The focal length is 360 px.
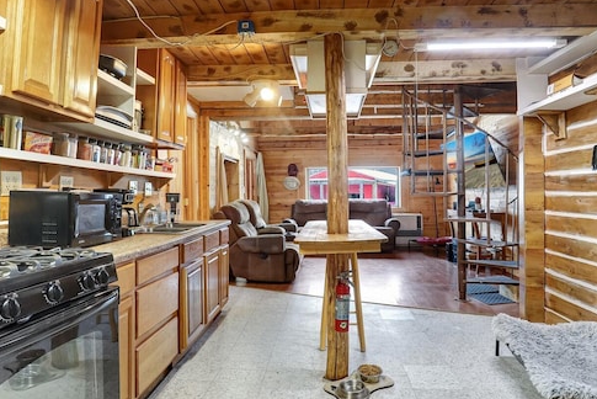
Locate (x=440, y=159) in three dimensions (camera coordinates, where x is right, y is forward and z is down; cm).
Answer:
(334, 842, -95)

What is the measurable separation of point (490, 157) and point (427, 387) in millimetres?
3857

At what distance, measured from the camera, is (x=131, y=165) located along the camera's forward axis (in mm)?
2744

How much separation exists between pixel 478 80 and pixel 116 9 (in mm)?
3190

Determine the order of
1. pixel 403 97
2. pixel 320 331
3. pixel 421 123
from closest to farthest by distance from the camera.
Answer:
pixel 320 331 → pixel 403 97 → pixel 421 123

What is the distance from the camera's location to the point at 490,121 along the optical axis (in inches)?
222

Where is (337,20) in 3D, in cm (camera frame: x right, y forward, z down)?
(26, 236, -119)

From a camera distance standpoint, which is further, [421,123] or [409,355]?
[421,123]

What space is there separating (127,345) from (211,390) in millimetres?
640

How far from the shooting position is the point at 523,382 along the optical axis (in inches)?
85.1

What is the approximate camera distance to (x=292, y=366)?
2.40 m

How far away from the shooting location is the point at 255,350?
8.68 ft

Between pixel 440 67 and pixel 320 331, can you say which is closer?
pixel 320 331

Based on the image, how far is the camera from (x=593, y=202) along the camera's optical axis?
2377mm

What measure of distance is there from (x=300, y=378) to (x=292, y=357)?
0.94ft

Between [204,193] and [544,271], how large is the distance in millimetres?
3924

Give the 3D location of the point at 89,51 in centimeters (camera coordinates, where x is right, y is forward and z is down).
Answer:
(-116, 200, -82)

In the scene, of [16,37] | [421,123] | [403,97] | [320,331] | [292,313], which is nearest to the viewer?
[16,37]

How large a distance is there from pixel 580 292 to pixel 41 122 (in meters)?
3.65

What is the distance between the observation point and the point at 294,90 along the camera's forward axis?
16.5ft

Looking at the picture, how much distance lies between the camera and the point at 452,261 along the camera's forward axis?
19.7 feet

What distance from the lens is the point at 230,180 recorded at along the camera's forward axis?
22.1ft

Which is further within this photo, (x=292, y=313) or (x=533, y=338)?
(x=292, y=313)
